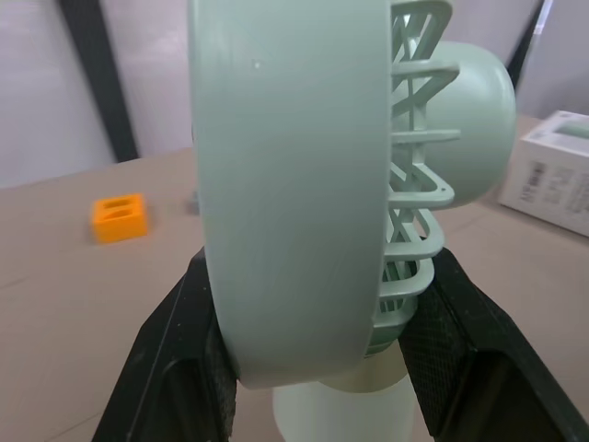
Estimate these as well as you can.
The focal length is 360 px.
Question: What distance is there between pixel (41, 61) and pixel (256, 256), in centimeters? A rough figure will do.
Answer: approximately 63 cm

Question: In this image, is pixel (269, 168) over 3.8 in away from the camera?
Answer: nope

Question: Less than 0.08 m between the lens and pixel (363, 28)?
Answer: yep

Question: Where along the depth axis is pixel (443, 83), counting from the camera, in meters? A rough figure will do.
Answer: approximately 0.07 m

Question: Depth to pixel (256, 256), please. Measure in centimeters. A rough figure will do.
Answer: approximately 6 cm

